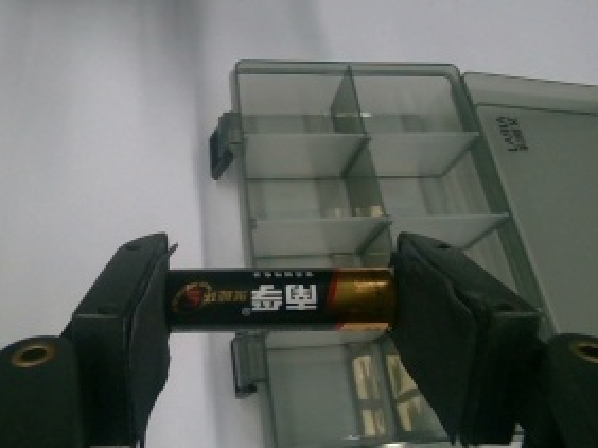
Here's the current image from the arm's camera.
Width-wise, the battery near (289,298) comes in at 1.1 centimetres.
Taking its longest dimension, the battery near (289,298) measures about 4.3 centimetres.
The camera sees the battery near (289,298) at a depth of 8.5 centimetres.
